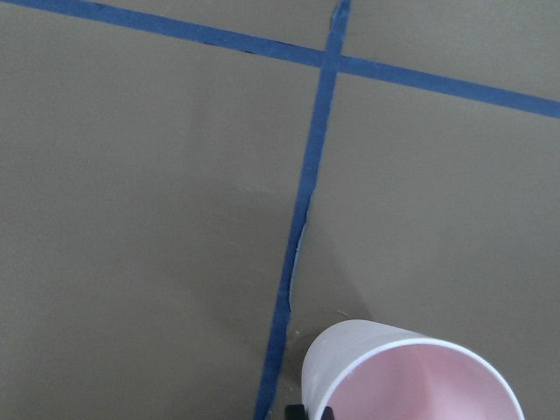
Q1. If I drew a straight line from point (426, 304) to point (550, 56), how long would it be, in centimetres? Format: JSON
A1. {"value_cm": 16.9}

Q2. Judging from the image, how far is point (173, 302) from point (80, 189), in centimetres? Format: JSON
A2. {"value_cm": 8.3}

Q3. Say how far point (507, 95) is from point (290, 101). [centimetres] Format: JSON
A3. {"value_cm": 13.1}

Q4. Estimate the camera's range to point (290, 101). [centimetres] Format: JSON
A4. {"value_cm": 23.7}

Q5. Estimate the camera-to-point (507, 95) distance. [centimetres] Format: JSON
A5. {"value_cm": 24.3}

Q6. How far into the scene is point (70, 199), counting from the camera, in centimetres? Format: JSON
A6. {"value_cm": 22.9}

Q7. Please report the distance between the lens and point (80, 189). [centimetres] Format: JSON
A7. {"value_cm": 23.0}

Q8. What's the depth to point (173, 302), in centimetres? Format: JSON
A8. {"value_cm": 23.1}

